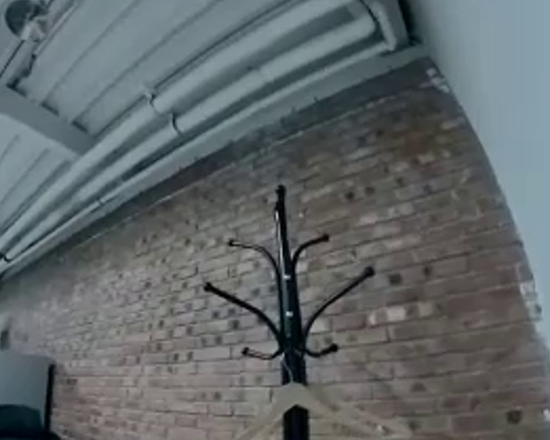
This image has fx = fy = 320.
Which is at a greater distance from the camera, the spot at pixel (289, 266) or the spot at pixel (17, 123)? The spot at pixel (17, 123)
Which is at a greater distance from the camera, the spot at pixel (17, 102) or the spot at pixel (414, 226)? The spot at pixel (17, 102)
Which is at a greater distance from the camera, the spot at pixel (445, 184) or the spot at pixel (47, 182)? The spot at pixel (47, 182)
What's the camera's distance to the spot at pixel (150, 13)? Around 1.34 metres
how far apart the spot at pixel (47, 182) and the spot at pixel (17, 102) Around 0.86 metres
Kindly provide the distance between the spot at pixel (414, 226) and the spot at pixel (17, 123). Around 1.93 metres
